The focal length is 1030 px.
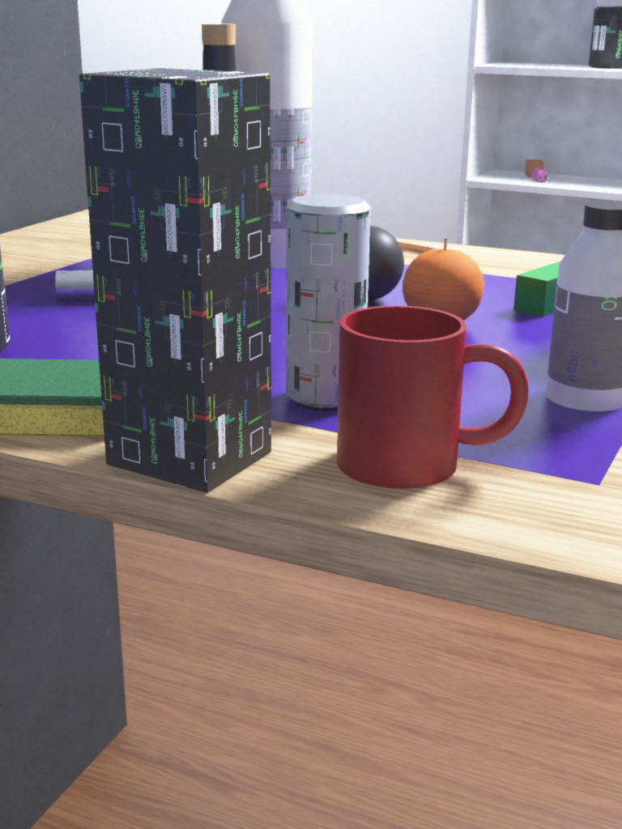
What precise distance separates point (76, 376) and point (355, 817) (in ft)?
3.406

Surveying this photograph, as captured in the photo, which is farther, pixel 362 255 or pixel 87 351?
pixel 87 351

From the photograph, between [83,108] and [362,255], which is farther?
[362,255]

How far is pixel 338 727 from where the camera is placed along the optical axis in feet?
5.434

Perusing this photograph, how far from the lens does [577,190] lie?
7.051ft

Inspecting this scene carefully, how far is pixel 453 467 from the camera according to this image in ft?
1.919

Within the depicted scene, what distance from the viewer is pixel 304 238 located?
63.3 centimetres

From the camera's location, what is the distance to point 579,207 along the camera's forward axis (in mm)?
2345

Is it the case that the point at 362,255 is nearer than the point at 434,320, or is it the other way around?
the point at 434,320

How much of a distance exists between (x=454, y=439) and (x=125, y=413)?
0.184 meters

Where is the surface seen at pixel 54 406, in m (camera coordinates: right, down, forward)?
(-0.156, -0.005, 0.624)

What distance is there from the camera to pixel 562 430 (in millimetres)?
649

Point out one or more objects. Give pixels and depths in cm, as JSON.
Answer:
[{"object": "can", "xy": [322, 290], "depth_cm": 64.1}, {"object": "mug", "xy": [411, 395], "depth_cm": 54.8}]

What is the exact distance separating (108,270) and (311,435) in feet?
0.550

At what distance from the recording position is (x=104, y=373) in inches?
22.48

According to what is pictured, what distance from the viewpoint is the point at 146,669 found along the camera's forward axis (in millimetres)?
1795

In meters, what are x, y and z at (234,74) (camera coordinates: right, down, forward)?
(-0.039, -0.173, 0.523)

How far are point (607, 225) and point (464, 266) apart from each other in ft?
0.626
